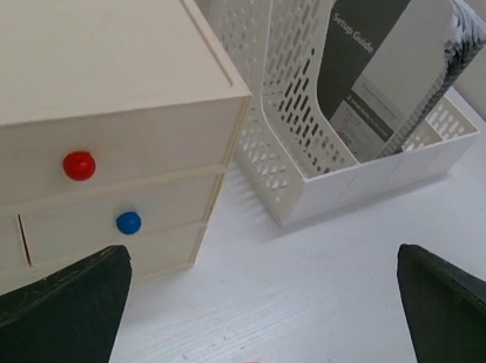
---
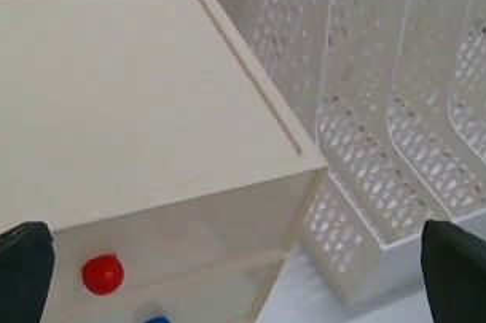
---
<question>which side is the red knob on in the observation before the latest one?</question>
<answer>Left</answer>
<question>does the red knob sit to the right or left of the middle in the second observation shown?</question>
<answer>Left</answer>
